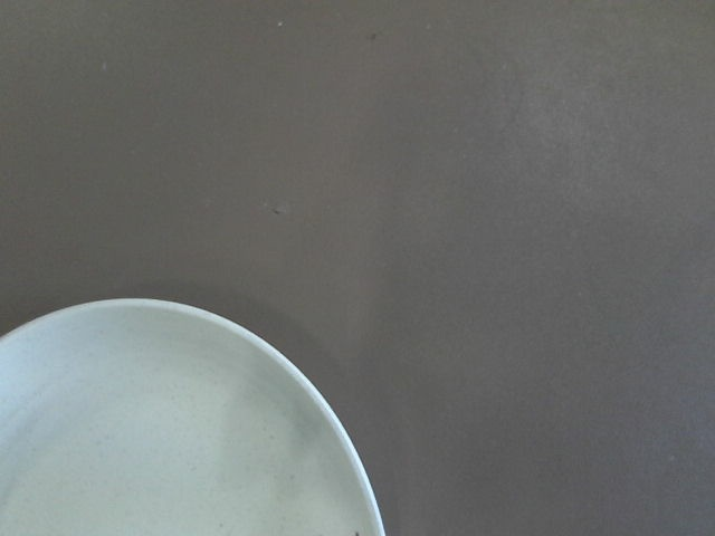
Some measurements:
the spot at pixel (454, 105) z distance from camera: 22.7 centimeters
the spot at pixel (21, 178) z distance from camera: 24.9 centimeters
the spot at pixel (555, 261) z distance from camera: 20.4 centimeters
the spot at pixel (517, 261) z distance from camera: 20.6 centimeters
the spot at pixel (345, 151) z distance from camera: 22.8 centimeters
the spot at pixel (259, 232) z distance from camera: 22.5 centimeters
